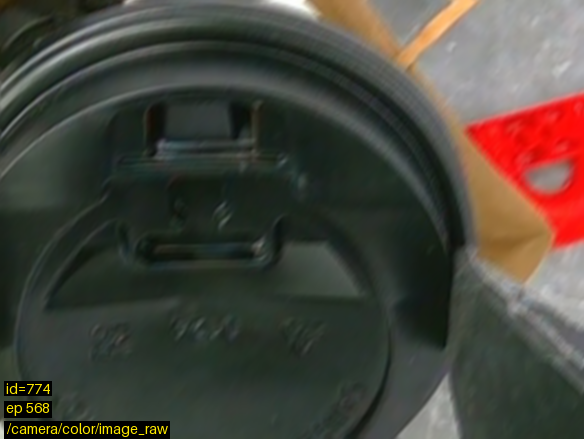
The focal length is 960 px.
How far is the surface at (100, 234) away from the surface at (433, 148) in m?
around 0.051 metres

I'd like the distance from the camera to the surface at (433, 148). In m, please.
around 0.143 metres

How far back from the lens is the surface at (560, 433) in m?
around 0.103 metres

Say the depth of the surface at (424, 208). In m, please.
around 0.139 metres

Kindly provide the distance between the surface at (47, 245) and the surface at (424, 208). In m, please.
around 0.055 metres

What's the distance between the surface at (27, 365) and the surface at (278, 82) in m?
around 0.058 metres

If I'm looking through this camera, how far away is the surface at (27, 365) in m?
around 0.144 metres

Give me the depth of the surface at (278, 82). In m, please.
around 0.131 metres

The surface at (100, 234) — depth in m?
around 0.136 metres

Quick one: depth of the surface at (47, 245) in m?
around 0.136 metres

